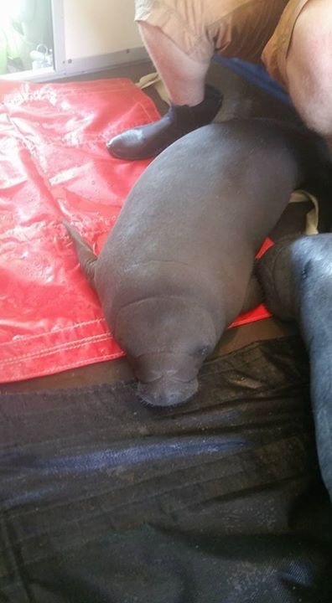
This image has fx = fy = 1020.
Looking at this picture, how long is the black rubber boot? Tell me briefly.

It comes to about 27cm.

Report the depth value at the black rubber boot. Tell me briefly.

Maybe 225cm.

